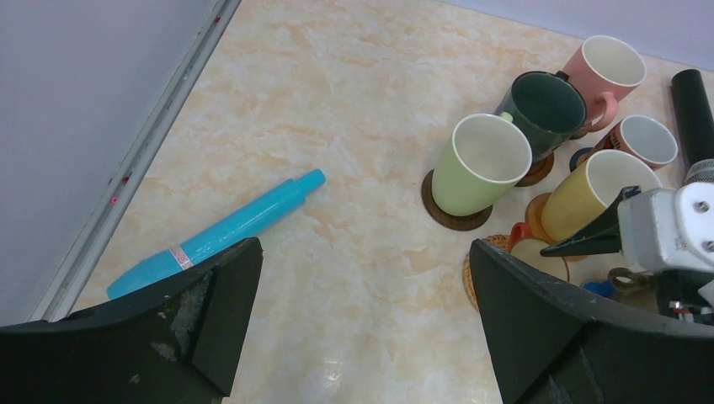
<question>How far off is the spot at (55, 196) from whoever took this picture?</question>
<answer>Its depth is about 37 centimetres.</answer>
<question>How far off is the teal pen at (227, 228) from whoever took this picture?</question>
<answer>Its depth is about 36 centimetres.</answer>
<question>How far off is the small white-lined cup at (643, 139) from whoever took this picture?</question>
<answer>Its depth is about 43 centimetres.</answer>
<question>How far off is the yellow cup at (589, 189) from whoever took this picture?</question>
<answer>Its depth is about 35 centimetres.</answer>
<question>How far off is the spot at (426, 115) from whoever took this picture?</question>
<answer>Its depth is about 50 centimetres.</answer>
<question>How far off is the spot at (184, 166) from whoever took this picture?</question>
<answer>Its depth is about 42 centimetres.</answer>
